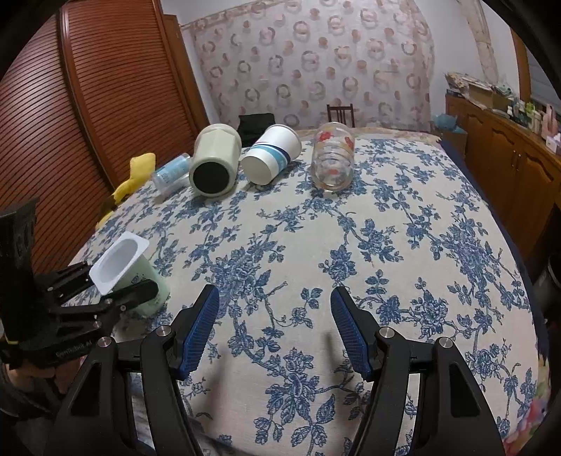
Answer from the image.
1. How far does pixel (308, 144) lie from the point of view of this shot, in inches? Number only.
15.8
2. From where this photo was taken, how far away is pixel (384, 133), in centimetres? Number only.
108.4
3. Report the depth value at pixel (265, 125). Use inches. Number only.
47.0
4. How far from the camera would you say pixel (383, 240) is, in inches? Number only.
7.1
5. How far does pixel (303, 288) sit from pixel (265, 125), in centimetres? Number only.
124.3
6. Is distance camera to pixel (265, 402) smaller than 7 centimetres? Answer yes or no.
no
